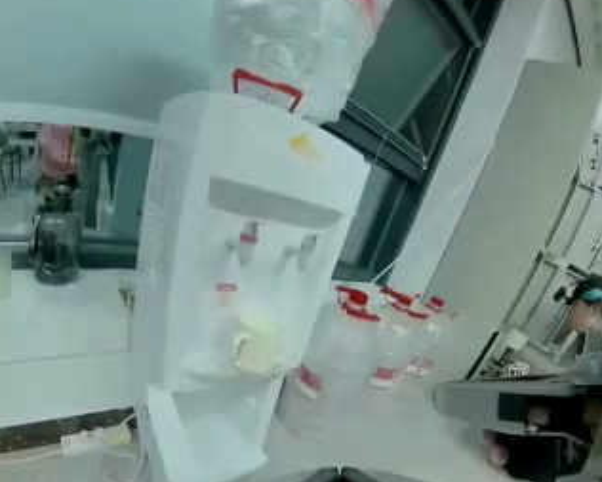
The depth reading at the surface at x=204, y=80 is 898 mm.
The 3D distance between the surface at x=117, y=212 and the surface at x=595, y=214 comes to 2142 mm.
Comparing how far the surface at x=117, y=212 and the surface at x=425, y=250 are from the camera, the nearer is the surface at x=117, y=212.
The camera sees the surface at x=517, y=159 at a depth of 1180 mm.
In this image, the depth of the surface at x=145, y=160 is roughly 981 mm.
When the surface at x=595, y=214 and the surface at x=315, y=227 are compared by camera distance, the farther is the surface at x=595, y=214.
